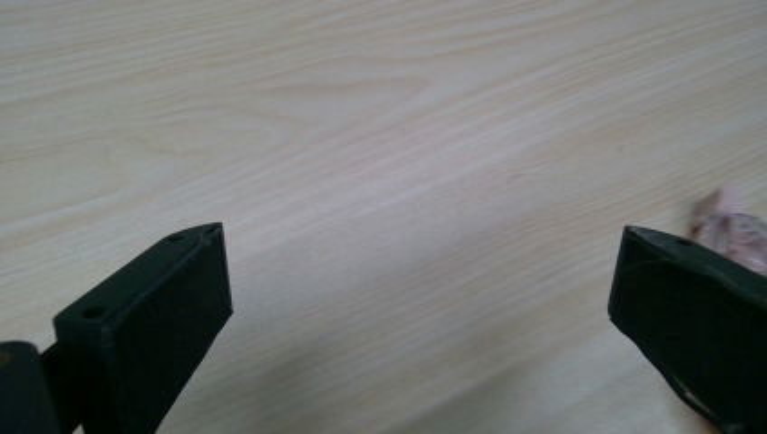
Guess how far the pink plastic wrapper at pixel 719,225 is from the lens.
13.5 centimetres.
